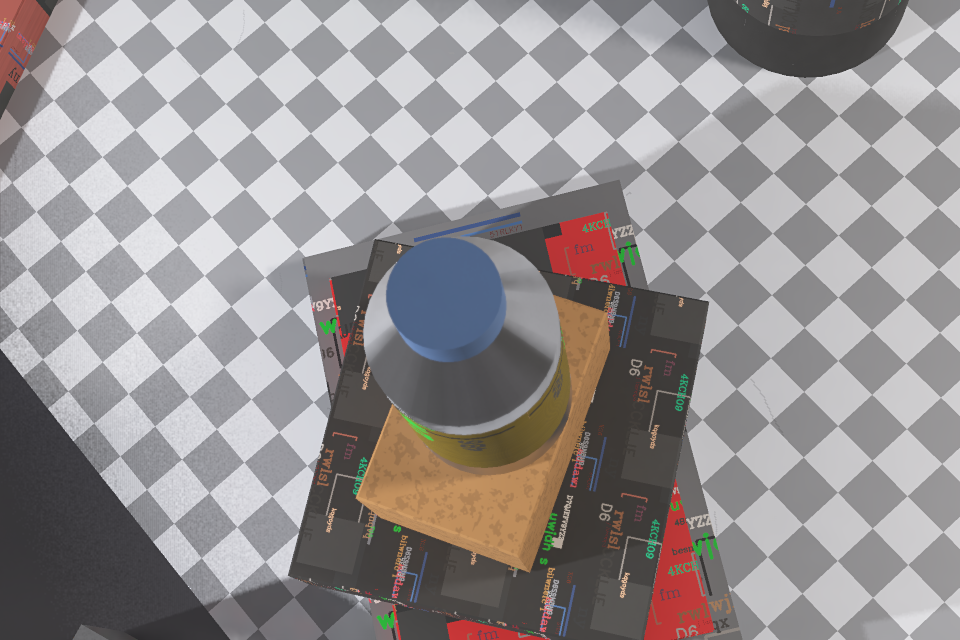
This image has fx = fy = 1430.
The bottle at pixel (471, 353) has a depth from the camera of 37cm.
Point (730, 418) has a depth from the camera of 59cm.
Point (542, 439) has a depth from the camera of 45cm.
